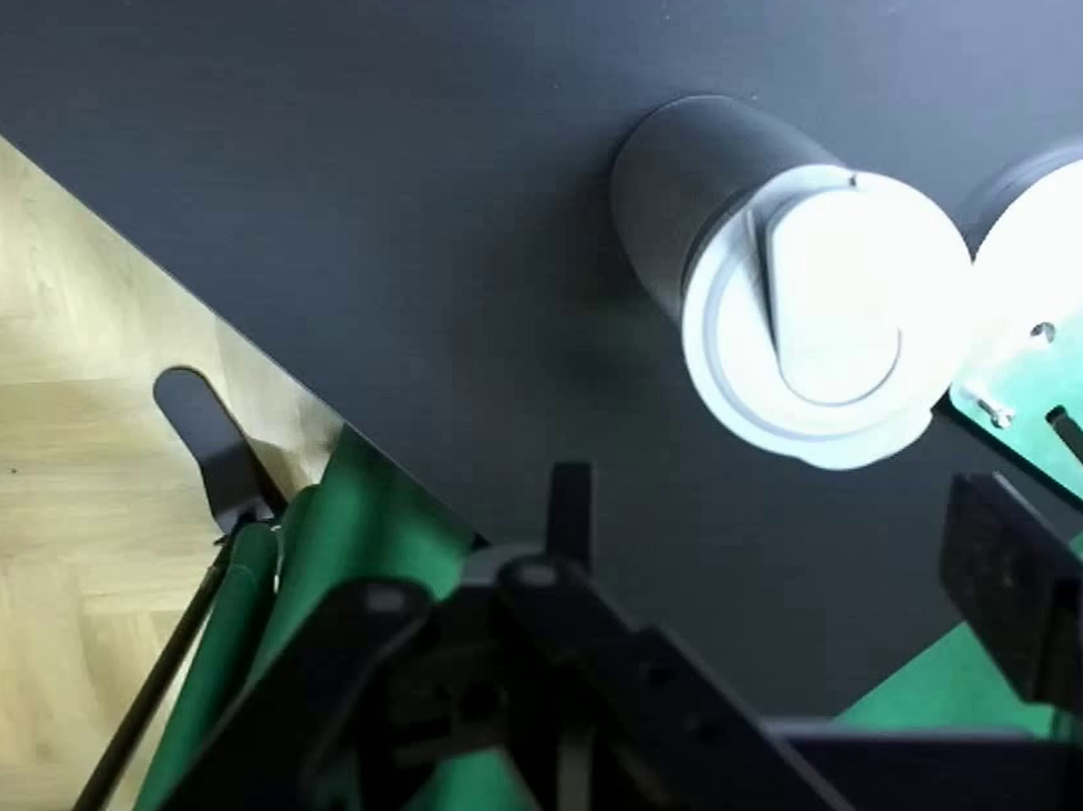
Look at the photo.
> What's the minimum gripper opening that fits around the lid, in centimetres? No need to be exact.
About 9 cm
